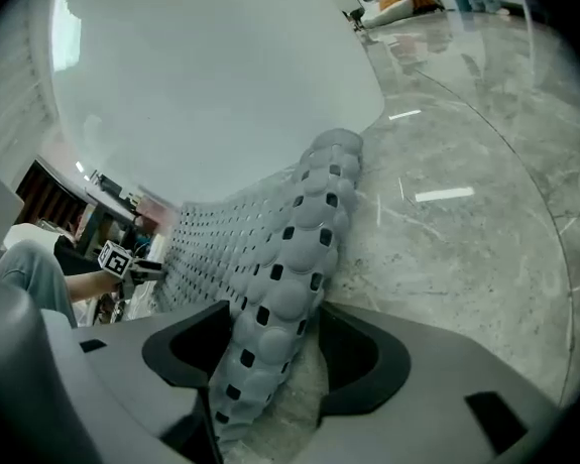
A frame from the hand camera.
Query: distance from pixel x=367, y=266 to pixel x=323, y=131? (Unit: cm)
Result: about 17.4 centimetres
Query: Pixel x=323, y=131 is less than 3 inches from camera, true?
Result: nope
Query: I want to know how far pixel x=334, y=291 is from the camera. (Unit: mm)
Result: about 116 millimetres
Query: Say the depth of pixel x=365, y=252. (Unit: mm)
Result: about 114 millimetres
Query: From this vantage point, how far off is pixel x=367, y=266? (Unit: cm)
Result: about 10.8 centimetres
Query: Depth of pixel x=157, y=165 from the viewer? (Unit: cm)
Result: about 26.1 centimetres
